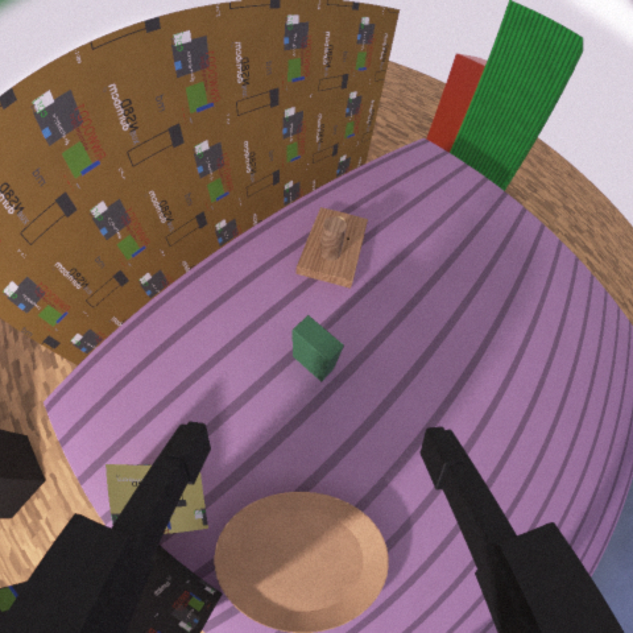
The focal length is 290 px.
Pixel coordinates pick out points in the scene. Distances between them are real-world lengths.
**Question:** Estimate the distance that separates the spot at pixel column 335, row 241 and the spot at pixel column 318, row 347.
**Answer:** 143 mm

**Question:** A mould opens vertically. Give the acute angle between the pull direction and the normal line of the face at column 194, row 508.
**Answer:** 41 deg

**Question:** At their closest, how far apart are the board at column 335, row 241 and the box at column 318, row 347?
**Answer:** 89 mm

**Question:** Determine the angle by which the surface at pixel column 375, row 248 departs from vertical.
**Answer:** 90 deg

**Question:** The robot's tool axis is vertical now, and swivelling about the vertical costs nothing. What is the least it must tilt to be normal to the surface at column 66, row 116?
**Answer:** 90 deg

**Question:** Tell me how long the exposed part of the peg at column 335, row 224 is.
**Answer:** 52 mm

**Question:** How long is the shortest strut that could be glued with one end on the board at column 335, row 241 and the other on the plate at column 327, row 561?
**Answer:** 242 mm

